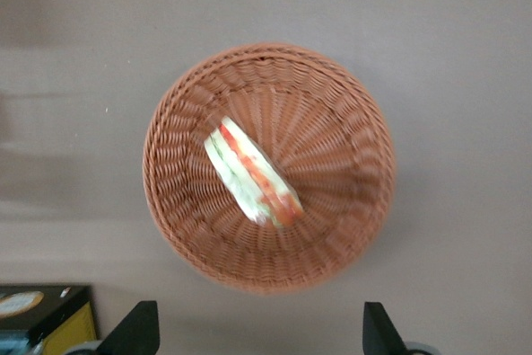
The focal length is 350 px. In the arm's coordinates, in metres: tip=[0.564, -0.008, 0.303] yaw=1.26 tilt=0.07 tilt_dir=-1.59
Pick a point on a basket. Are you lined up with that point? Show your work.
Basket: at (314, 119)
Spot straight below the gripper: (289, 212)
Error right in the picture ≈ 0.027 m
Error up in the picture ≈ 0.094 m
Picture right, in the arm's axes = (cos(yaw), sin(yaw)) = (cos(1.26), sin(1.26)) = (0.306, 0.952)
Picture up, in the arm's axes = (-sin(yaw), cos(yaw)) = (-0.952, 0.306)
Move = error right · picture right + error up · picture up = 0.027 · (0.306, 0.952) + 0.094 · (-0.952, 0.306) = (-0.081, 0.054) m
Goal = tip + move = (0.564, -0.008) + (-0.081, 0.054) = (0.483, 0.046) m
Distance to move = √((-0.081)² + 0.054²) = 0.097 m
Lined up (within 0.02 m)? 0.097 ≥ 0.02, so no
